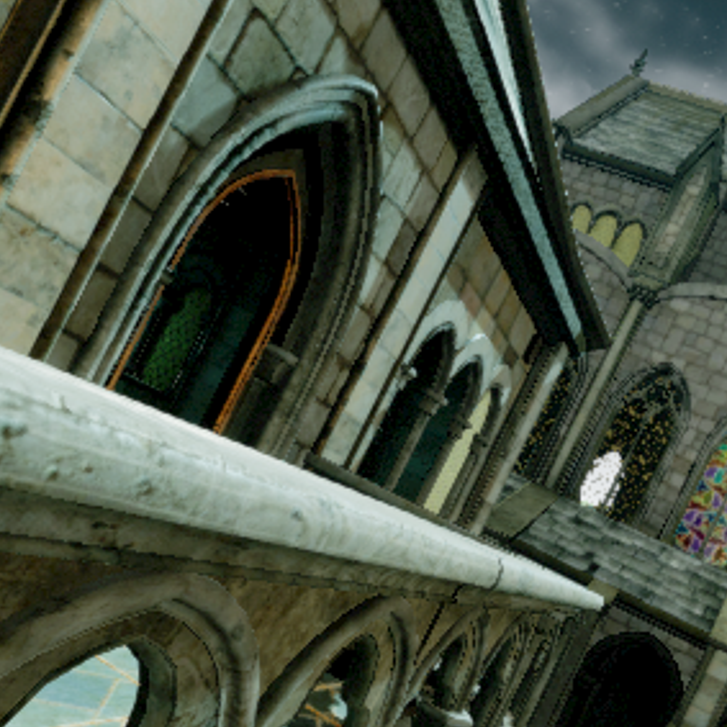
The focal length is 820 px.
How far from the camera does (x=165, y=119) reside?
13.0 feet

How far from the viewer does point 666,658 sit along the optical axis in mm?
17097

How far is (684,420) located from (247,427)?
1829cm

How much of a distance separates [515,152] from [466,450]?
13.0ft

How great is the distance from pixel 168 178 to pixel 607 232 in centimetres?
3293

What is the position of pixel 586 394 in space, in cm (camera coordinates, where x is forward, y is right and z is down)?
(2230, 626, 89)

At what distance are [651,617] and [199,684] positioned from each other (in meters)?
18.1

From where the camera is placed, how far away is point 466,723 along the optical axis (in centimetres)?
335

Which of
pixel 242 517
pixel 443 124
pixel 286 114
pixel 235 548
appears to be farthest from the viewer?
pixel 443 124

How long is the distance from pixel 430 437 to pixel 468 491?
51.6 inches

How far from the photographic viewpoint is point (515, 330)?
9.15m

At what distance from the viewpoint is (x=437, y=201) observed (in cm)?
635

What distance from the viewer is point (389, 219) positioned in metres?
5.93

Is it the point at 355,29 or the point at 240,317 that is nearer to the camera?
the point at 355,29

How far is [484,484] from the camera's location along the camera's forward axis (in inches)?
395

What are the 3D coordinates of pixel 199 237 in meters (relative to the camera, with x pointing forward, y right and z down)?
(13.11, -2.32, -1.75)

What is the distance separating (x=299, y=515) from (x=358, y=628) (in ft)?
2.62

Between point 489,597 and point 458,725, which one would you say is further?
point 458,725

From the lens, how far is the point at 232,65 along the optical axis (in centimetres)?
427

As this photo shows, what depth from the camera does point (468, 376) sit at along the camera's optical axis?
876cm

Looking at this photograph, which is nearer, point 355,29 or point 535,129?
point 355,29

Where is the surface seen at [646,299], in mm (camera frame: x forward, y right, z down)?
(22259, 7834, -1716)

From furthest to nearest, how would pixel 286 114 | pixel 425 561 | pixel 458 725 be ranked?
pixel 286 114, pixel 458 725, pixel 425 561
